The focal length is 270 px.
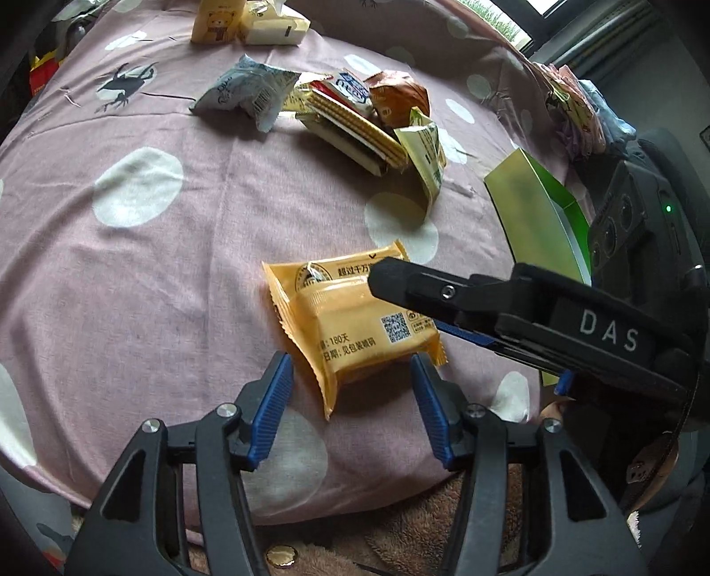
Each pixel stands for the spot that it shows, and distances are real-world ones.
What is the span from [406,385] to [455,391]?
0.221 ft

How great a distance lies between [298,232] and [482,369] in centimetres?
16.4

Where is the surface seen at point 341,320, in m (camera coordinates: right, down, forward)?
(-0.007, 0.014, 0.123)

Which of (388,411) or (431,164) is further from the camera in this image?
(431,164)

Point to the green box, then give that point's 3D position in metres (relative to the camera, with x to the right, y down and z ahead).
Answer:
(537, 217), at (0.193, -0.077, 0.236)

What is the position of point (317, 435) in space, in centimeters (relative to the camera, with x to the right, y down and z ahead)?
(-1.9, 7.3, 12.2)

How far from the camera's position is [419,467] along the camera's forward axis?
0.451 ft

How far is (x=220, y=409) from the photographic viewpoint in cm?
7.5

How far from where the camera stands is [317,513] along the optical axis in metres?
0.11

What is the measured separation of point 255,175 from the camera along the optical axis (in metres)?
0.17

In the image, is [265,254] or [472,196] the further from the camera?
[472,196]

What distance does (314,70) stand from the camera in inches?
10.08

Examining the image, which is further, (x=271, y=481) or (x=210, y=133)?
(x=210, y=133)

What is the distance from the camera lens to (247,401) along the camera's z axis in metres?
0.08

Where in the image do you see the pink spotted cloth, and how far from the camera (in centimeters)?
(147, 275), 11.4 centimeters

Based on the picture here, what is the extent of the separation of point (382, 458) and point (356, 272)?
0.10 metres

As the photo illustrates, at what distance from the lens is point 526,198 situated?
249 millimetres

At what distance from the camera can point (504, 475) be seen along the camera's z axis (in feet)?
0.16

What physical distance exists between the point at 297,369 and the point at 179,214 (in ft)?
0.38
